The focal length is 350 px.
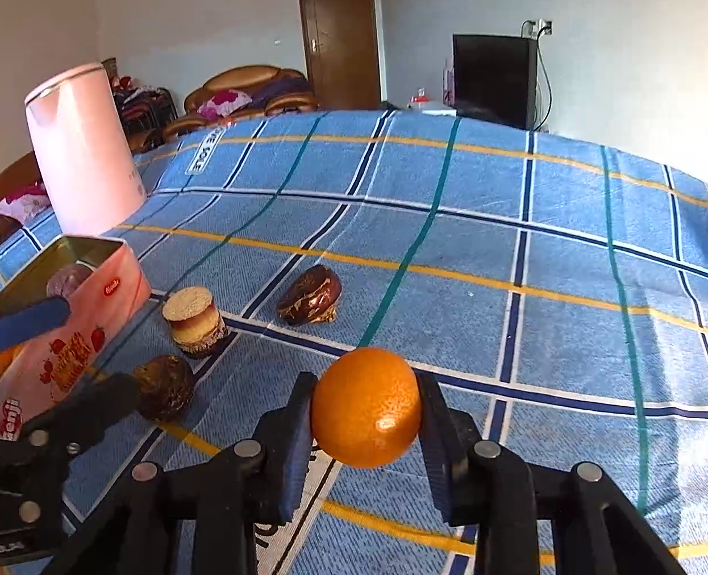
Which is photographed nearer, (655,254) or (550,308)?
(550,308)

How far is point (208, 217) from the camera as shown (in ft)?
1.08

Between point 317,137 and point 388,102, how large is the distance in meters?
4.17

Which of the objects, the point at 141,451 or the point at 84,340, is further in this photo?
the point at 84,340

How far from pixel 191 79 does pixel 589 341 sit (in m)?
4.48

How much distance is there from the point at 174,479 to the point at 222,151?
418 mm

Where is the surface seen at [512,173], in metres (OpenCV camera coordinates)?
(0.142, -0.103, 0.280)

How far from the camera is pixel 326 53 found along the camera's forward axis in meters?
3.49

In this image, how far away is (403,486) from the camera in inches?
4.93

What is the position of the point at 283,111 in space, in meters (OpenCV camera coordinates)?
(-0.661, -1.643, 2.919)

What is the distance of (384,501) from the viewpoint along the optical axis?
121 mm

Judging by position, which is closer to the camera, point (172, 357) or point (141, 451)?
point (141, 451)

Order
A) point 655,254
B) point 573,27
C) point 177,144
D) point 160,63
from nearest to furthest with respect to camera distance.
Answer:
point 655,254
point 177,144
point 573,27
point 160,63

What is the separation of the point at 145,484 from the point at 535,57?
1.60m

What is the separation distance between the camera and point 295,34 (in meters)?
3.24

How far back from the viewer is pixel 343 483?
128mm

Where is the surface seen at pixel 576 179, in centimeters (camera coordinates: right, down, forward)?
(20.0, -9.9, 25.8)

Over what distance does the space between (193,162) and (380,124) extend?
25.4cm

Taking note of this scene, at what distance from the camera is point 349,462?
97mm

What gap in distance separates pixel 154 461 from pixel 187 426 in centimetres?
2.6

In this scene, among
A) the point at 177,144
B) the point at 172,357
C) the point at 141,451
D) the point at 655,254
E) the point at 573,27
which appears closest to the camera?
the point at 141,451

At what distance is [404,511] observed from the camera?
0.12 metres

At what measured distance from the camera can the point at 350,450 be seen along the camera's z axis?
94 millimetres
